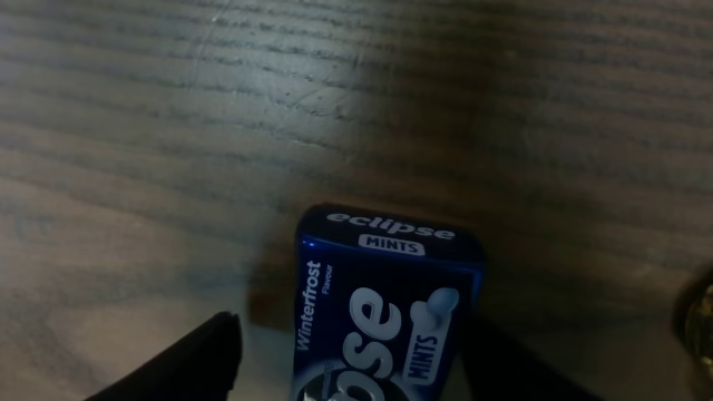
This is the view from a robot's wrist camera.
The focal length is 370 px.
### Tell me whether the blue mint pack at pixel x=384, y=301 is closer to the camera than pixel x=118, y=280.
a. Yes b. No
a

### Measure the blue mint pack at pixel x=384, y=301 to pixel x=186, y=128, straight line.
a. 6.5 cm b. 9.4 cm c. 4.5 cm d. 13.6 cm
a

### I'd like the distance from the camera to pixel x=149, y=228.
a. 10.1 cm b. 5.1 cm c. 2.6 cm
a

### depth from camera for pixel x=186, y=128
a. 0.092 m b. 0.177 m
a

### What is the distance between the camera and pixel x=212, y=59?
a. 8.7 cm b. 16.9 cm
a

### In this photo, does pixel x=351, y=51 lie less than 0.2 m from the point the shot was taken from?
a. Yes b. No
a

